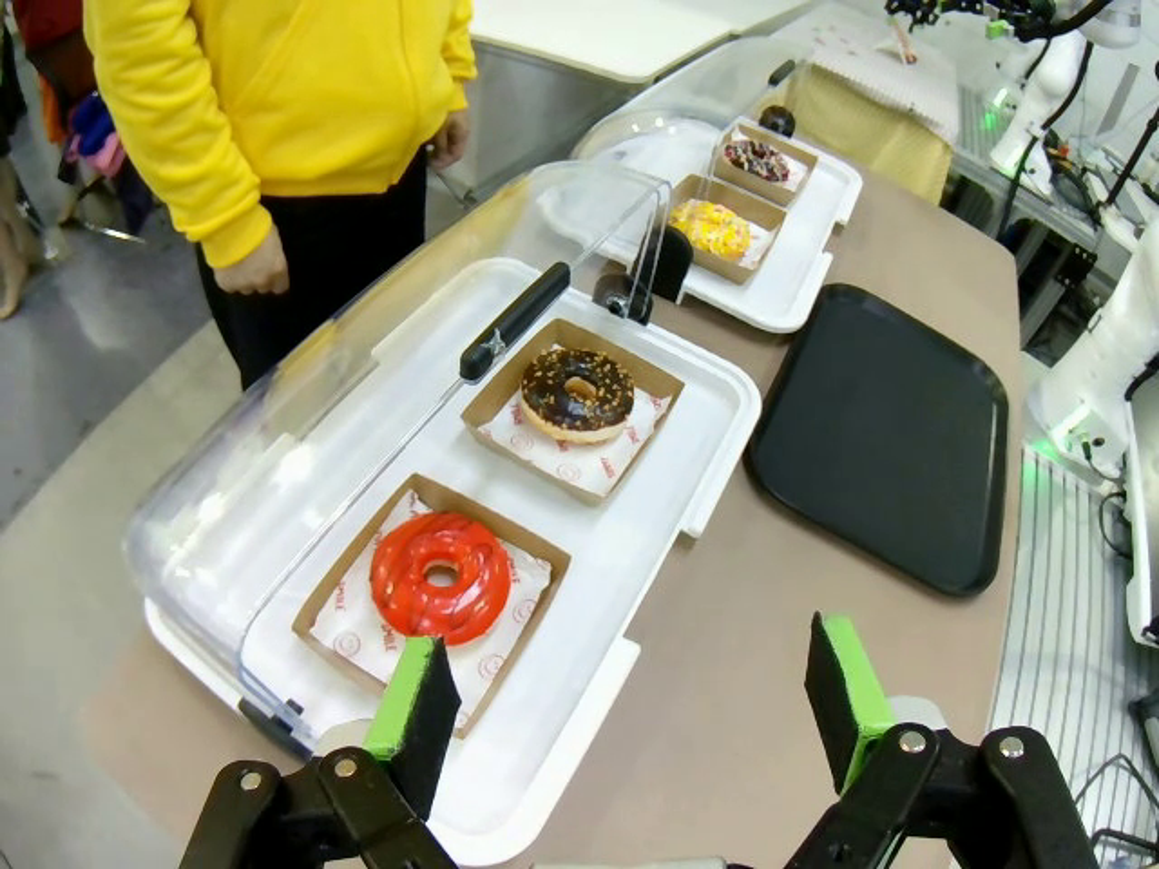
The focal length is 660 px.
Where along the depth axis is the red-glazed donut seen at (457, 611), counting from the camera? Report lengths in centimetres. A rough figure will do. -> 39cm.
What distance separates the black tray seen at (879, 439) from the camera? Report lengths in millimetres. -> 590mm.
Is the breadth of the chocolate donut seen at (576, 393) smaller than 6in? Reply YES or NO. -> YES.
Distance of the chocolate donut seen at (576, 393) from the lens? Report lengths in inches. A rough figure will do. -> 21in.
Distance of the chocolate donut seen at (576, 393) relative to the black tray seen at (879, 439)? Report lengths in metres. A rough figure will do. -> 0.30m.
